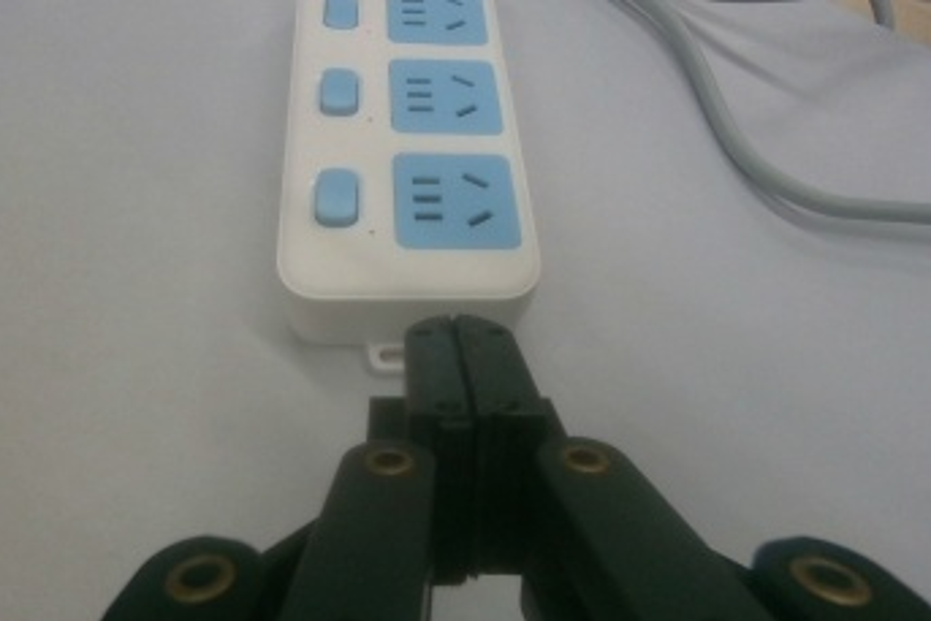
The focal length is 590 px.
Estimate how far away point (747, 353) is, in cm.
18.5
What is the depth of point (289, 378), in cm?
17.1
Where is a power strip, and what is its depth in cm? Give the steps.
Position in the image: (411, 204)
Edge pixels: (283, 184), (525, 184)
Span in pixels = 525 − 283 = 242 px
Physical span ≈ 7.0 cm
Depth = focal length × physical span ÷ span in pixels = 590 × 7.0 ÷ 242 = 17.1 cm
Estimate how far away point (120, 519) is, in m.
0.149
